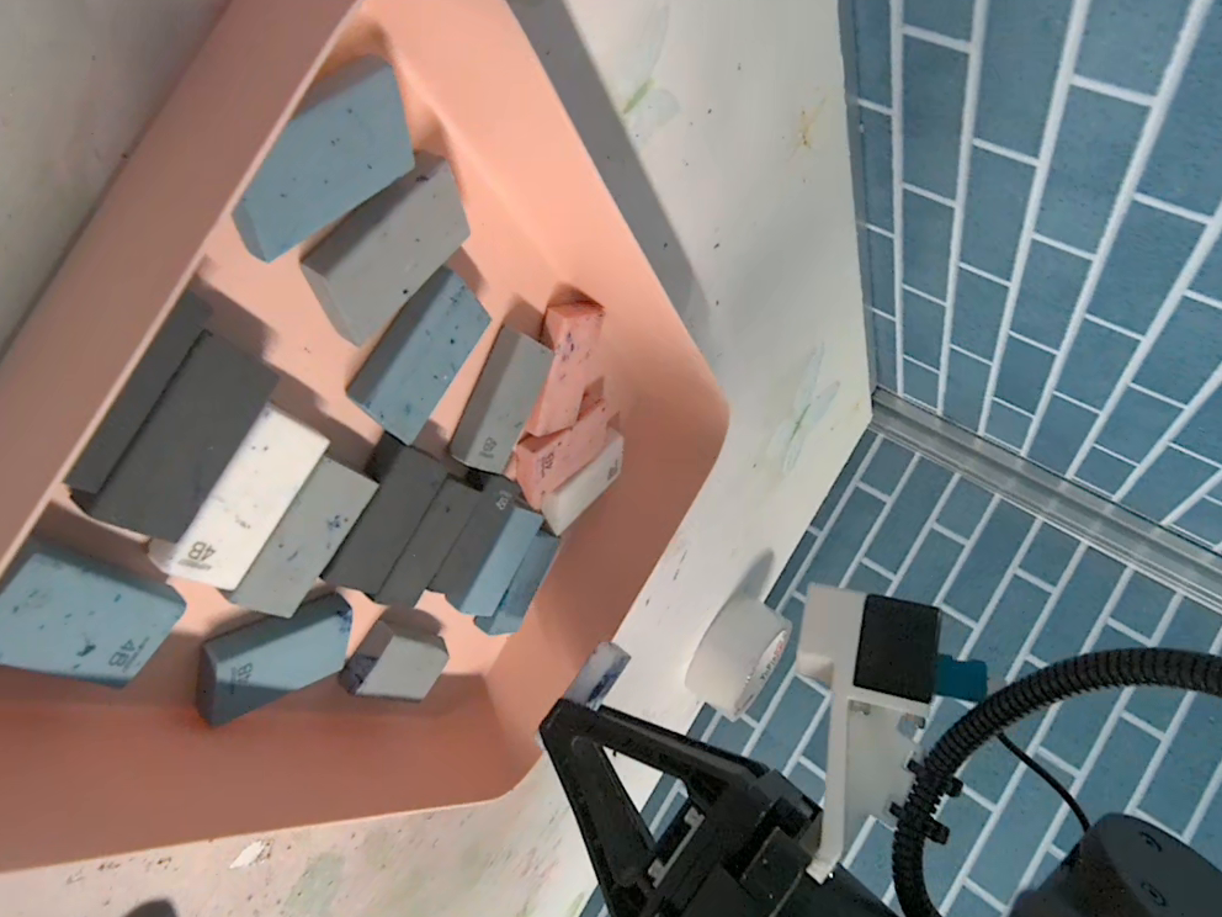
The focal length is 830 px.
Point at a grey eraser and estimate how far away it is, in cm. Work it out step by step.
Location: (400, 234)
Edges: (324, 310), (457, 187)
Span in the image = sqrt((457 - 324)^2 + (310 - 187)^2) = 181 px
Physical span ≈ 4.6 cm
Distance from the camera = focal length * physical span / span in the image = 830 * 4.6 / 181 = 21.1 cm
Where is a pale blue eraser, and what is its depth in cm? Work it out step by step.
Location: (425, 346)
Edges: (376, 420), (469, 285)
Span in the image = sqrt((469 - 376)^2 + (420 - 285)^2) = 164 px
Physical span ≈ 4.4 cm
Distance from the camera = focal length * physical span / span in the image = 830 * 4.4 / 164 = 22.3 cm
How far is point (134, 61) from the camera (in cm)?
15.5
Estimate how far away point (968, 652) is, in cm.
78.1
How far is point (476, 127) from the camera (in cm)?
21.7
